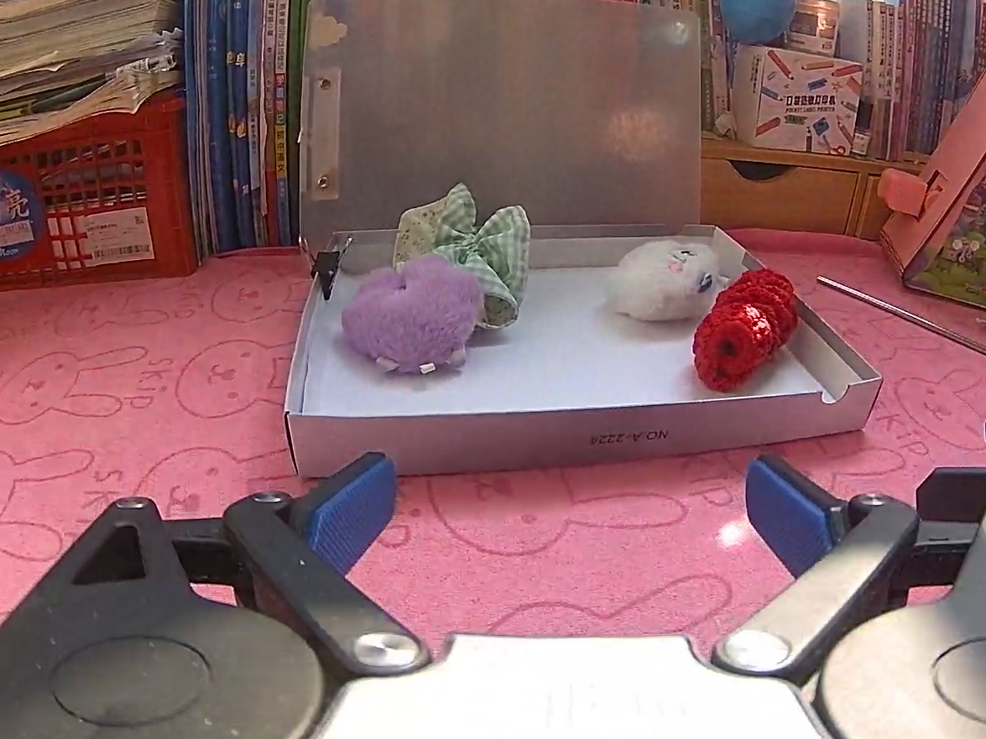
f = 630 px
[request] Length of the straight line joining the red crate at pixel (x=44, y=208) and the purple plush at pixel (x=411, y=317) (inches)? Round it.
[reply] 14 in
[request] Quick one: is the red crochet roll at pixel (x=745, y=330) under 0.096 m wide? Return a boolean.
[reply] true
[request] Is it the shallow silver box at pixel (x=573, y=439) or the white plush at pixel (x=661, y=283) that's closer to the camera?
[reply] the shallow silver box
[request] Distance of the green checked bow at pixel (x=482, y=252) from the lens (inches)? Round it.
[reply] 16 in
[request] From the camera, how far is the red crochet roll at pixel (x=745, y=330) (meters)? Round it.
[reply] 0.32 m
